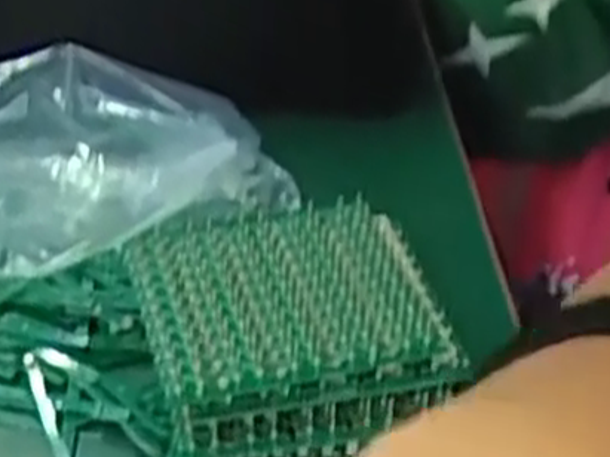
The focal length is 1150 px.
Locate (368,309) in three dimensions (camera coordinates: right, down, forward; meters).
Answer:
(0.020, 0.026, 0.365)

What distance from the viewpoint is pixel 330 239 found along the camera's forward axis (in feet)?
1.306

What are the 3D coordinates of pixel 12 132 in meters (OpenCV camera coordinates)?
(-0.113, -0.037, 0.443)

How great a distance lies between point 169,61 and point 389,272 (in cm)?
33.4

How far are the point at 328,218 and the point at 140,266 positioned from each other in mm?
68

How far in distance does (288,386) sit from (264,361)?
0.035 feet

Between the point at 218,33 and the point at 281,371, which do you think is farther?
the point at 218,33

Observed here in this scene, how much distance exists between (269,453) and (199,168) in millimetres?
117

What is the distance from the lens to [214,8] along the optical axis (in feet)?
2.048

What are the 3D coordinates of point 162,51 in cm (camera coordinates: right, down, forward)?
(-8.4, -10.4, 67.6)

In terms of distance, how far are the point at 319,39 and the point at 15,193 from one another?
22.1 cm

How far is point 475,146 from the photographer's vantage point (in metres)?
1.159

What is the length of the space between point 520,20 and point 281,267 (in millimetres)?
794

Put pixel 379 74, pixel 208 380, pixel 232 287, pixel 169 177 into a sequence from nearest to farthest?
pixel 208 380, pixel 232 287, pixel 169 177, pixel 379 74

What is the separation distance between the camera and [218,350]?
1.160 ft

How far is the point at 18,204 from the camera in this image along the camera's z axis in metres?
0.433

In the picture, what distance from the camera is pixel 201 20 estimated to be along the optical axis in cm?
63.8

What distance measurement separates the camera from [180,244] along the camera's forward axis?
39.2 centimetres

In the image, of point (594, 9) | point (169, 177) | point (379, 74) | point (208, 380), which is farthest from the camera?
point (594, 9)

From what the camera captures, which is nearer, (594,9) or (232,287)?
(232,287)

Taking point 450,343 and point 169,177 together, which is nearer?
point 450,343

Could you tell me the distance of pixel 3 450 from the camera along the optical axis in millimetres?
367

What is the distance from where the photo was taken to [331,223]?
1.323ft
